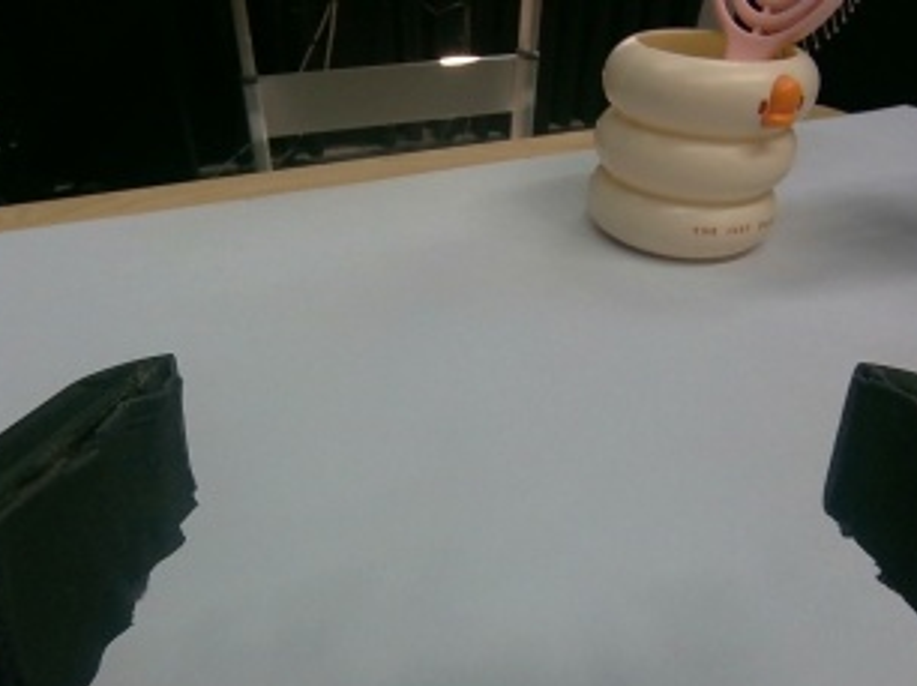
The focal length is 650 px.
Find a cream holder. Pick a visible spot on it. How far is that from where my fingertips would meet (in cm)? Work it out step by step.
Where the fingertips would meet: at (501, 403), depth ≈ 11.4 cm
Cream holder: at (696, 139), depth ≈ 30.8 cm
Ahead = object depth - fingertip depth = 30.8 - 11.4 = 19.4 cm
Right of the fingertips ≈ 10.9 cm
Down from the fingertips ≈ -11.3 cm
Total distance = √(ahead² + right² + down²) = √(19.4² + 10.9² + (-11.3)²) = 25.0 cm
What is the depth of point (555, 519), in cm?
20.5
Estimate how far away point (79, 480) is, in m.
0.06
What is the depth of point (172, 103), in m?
1.55
